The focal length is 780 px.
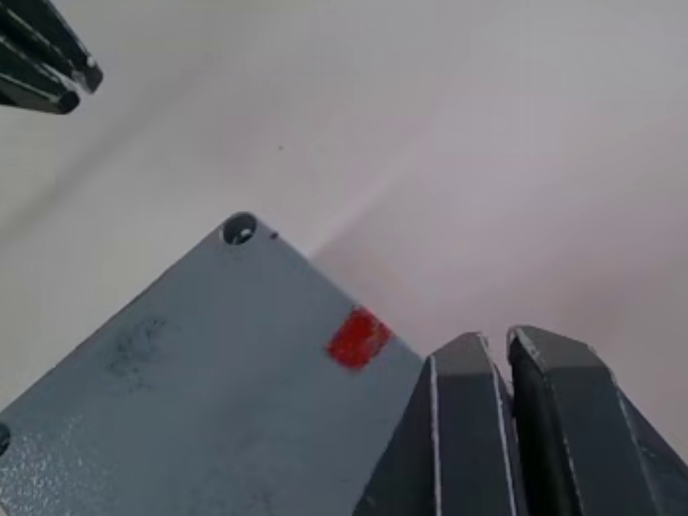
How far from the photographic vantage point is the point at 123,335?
15.7 centimetres

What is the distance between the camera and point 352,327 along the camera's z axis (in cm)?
14.4

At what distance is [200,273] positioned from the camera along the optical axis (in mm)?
161

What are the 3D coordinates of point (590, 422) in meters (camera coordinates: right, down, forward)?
(0.022, 0.015, 0.068)

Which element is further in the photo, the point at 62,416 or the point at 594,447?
the point at 62,416

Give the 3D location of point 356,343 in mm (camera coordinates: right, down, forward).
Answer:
(2, 16, 141)

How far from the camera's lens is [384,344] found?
13.9 cm

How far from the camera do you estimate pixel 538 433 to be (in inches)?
2.76

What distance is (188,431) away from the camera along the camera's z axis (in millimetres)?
141

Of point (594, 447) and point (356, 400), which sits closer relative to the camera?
point (594, 447)

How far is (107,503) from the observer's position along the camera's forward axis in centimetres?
13.7

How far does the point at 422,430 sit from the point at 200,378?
0.08m

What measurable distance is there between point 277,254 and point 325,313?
0.062 feet

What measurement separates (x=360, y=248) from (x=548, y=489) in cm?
15.9

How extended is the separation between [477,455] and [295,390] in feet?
0.25

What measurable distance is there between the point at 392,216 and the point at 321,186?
2.7 centimetres

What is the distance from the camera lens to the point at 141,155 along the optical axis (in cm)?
27.0

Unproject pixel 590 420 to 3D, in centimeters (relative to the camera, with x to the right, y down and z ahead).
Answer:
(2.3, 1.5, 6.8)

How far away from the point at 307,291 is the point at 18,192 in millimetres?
165

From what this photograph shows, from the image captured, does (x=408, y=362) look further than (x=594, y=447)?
Yes

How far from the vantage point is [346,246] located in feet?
0.73
